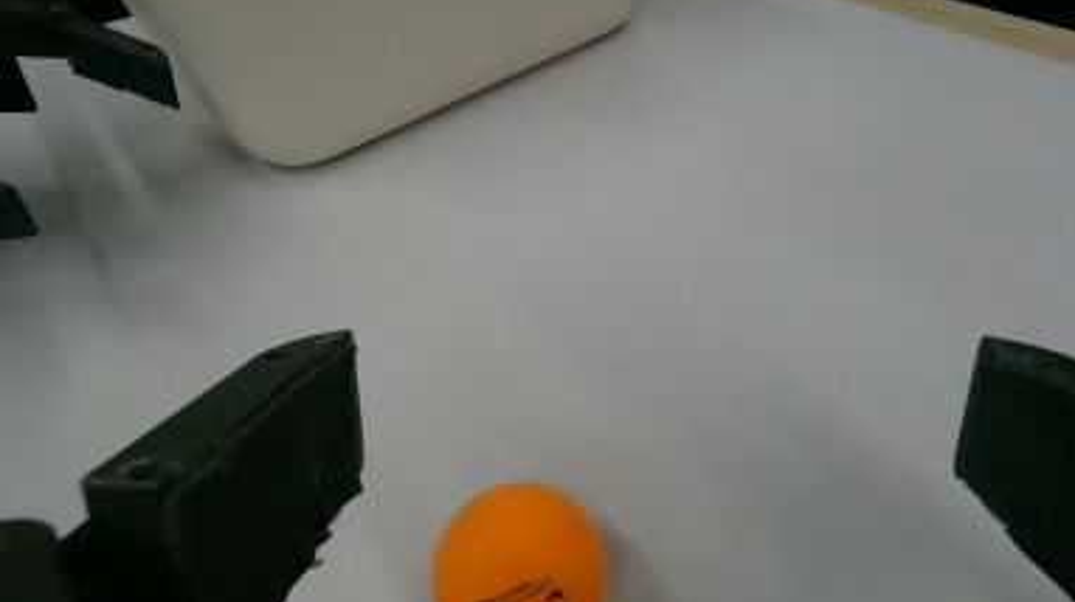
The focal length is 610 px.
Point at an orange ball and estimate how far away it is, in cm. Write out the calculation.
Pixel: (519, 558)
Edges: (434, 561), (603, 561)
Apparent size = 603 − 434 = 169 px
True size ≈ 3.7 cm
Depth = focal length × true size / apparent size = 610 × 3.7 / 169 = 13.4 cm
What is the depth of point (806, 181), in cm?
26.5
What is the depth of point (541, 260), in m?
0.24
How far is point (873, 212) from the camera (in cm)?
24.8
